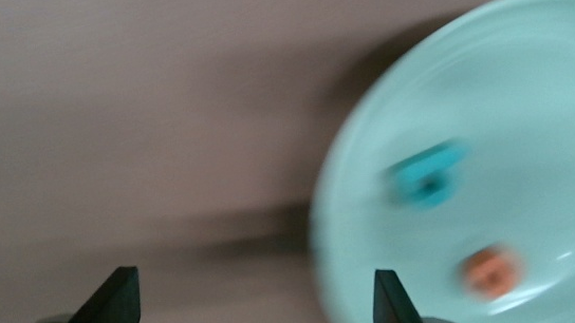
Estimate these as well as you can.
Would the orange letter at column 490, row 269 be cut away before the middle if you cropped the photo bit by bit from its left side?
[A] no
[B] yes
A
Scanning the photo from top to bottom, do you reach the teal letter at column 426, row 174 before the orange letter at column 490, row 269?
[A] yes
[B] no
A
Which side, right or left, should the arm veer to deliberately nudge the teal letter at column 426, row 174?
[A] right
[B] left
A
